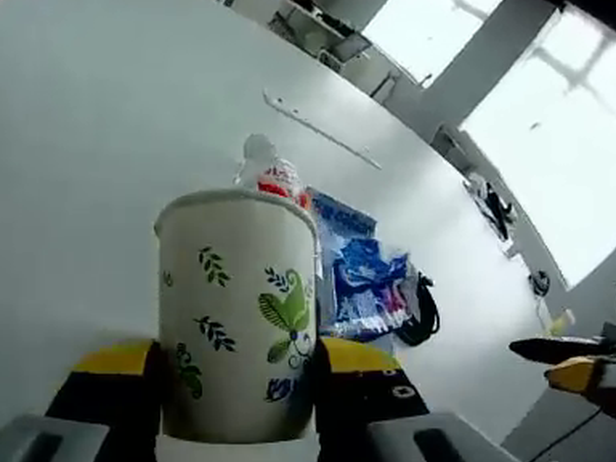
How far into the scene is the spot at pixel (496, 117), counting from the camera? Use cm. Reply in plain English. 253.7cm.
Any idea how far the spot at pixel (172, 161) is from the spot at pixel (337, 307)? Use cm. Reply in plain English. 19.1cm or so.
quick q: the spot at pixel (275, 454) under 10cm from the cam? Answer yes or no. no
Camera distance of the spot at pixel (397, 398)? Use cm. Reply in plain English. About 8.3cm.
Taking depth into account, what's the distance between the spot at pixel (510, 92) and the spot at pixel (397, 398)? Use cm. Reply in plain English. Just about 320.3cm.
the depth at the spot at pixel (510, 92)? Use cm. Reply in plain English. The camera is 242.9cm from the spot at pixel (510, 92).
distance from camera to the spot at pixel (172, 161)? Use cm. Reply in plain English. Its depth is about 28.0cm.
